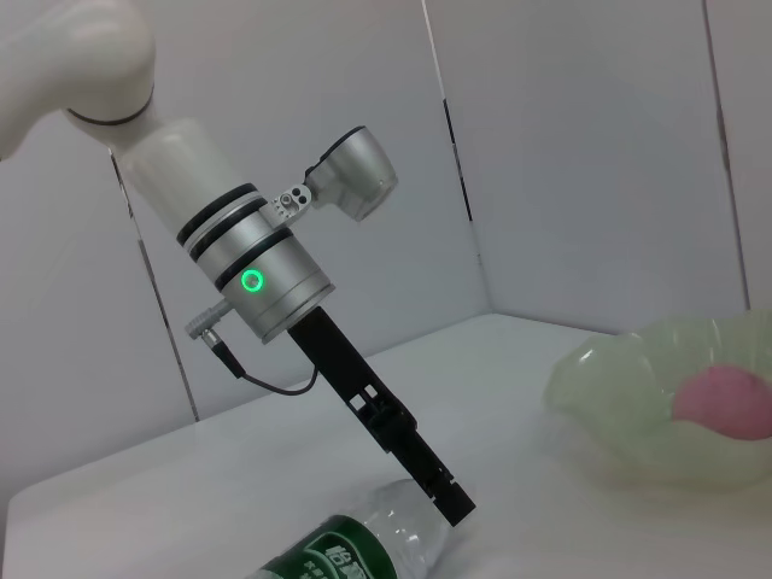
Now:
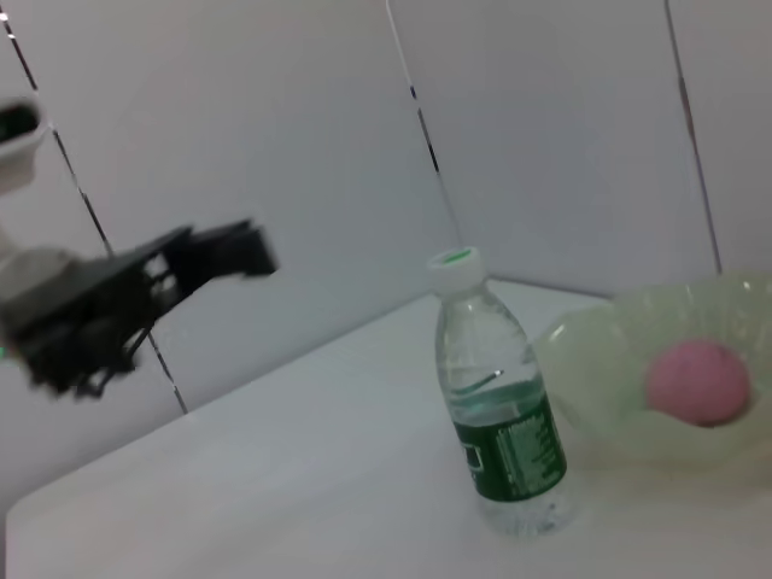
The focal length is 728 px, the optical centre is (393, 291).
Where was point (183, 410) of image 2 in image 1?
[196, 418]
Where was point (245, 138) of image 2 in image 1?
[284, 155]
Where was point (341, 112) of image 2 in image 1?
[379, 140]
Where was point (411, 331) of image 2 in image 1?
[430, 358]
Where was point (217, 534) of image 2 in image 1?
[227, 529]
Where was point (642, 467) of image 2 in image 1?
[667, 486]
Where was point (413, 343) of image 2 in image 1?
[431, 368]
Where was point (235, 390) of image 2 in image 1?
[249, 402]
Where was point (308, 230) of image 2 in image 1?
[335, 251]
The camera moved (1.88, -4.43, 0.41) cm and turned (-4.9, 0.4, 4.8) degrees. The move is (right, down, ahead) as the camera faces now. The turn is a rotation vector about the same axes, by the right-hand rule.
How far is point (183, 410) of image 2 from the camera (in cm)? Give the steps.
In image 1: (196, 418)
Lens distortion: small
With the camera's turn undone = (196, 418) rotated by (4.9, -0.4, -4.8) degrees = (202, 371)
Shift in y = 371 - 410 = -39 px
Pixels from centre = 371 - 291 = 80 px
Depth = (focal length × move down - pixels from centre × move ahead) / shift = (728 × (-4.43) - 80 × 0.41) / (-39) = (-3225.04 - 32.8) / (-39) = -3257.84 / (-39) = 83.5 cm
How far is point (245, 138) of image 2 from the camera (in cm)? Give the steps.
In image 1: (284, 155)
Lens distortion: small
With the camera's turn undone = (284, 155) rotated by (4.9, -0.4, -4.8) degrees = (263, 99)
Shift in y = 99 - 138 = -39 px
Pixels from centre = 99 - 291 = -192 px
Depth = (focal length × move down - pixels from centre × move ahead) / shift = (728 × (-4.43) - (-192) × 0.41) / (-39) = (-3225.04 - (-78.72)) / (-39) = -3146.32 / (-39) = 80.7 cm
